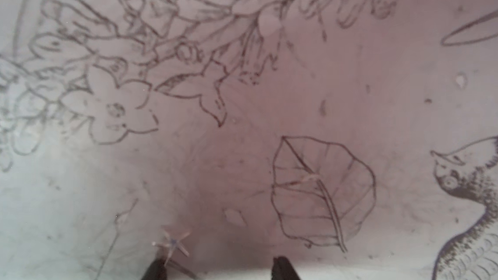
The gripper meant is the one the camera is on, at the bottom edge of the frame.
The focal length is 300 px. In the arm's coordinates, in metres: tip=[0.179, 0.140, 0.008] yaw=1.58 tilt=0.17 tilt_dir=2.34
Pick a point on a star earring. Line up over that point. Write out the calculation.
Star earring: pixel (174, 243)
Going straight down, the gripper lands at: (220, 265)
Error right in the image: about -0.015 m
Error up in the image: about 0.010 m
Image right, in the arm's axes = (cos(yaw), sin(yaw)) = (cos(1.58), sin(1.58)) = (-0.009, 1.000)
Image up, in the arm's axes = (-sin(yaw), cos(yaw)) = (-1.000, -0.009)
Move = error right * image right + error up * image up = -0.015 * (-0.009, 1.000) + 0.010 * (-1.000, -0.009) = (-0.010, -0.015) m
New position = tip + move = (0.179, 0.140) + (-0.010, -0.015) = (0.169, 0.125) m
Distance to move = sqrt((-0.010)^2 + (-0.015)^2) = 0.018 m
Lined up before moving (within 0.02 m)? 0.018 < 0.02, so yes
